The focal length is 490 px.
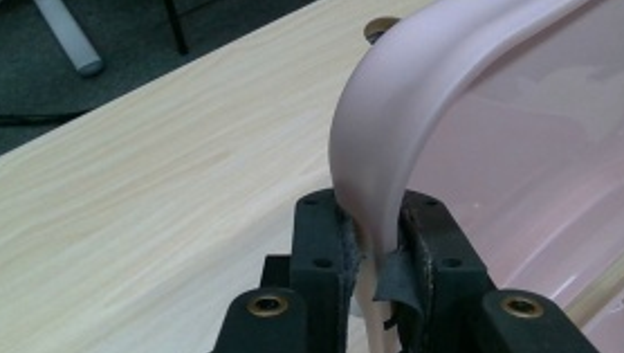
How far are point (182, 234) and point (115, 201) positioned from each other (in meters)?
0.065

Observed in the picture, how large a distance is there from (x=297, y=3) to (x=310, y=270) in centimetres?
150.7

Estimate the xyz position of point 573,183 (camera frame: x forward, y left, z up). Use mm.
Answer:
(221, -121, -3)

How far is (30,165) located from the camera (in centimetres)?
41.0

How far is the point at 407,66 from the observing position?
3.35 inches

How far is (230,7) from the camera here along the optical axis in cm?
147.7

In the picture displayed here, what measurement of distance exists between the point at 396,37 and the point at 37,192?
388 millimetres

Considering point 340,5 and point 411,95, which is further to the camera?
point 340,5

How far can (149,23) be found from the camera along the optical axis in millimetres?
1441

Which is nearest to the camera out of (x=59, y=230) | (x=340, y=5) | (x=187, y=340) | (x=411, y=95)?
(x=411, y=95)

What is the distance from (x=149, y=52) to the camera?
54.14 inches

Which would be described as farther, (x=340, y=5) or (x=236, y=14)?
(x=236, y=14)

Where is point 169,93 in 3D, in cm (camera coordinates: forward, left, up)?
(45.3, 12.9, 7.5)

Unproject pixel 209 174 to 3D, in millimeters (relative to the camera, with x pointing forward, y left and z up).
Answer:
(402, 83, 1)

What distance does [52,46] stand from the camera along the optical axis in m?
1.390

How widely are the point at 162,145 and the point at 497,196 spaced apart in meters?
0.305

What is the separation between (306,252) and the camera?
0.083 m

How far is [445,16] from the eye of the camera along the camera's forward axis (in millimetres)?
88

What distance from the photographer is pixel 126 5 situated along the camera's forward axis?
1.487m

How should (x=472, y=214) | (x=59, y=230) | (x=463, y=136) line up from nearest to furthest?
(x=463, y=136)
(x=472, y=214)
(x=59, y=230)

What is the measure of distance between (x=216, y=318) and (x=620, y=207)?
0.833 feet

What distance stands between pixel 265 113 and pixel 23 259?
8.74 inches

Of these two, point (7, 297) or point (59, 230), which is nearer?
point (7, 297)
